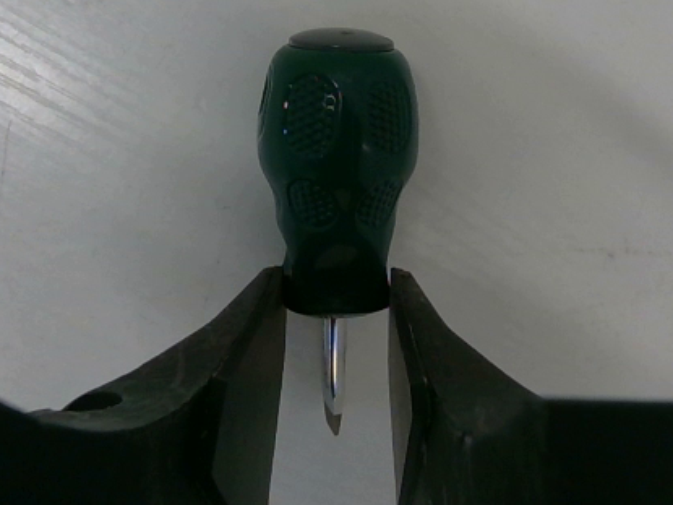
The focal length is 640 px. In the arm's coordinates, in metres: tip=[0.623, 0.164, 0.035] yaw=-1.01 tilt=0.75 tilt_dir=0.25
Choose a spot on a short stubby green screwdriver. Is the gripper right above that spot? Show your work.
Short stubby green screwdriver: pixel (338, 124)
Spot straight below the gripper: (336, 283)
Offset right in the image: about -0.006 m
Offset up in the image: about 0.038 m
Image right, in the arm's axes = (cos(yaw), sin(yaw)) = (cos(-1.01), sin(-1.01)) = (0.532, -0.847)
Image up, in the arm's axes = (-sin(yaw), cos(yaw)) = (0.847, 0.532)
Move = offset right * image right + offset up * image up = -0.006 * (0.532, -0.847) + 0.038 * (0.847, 0.532) = (0.029, 0.025) m
Goal = tip + move = (0.623, 0.164) + (0.029, 0.025) = (0.652, 0.189) m
Length of the move = sqrt(0.029^2 + 0.025^2) = 0.038 m
Lined up (within 0.02 m)? 0.038 >= 0.02, so no
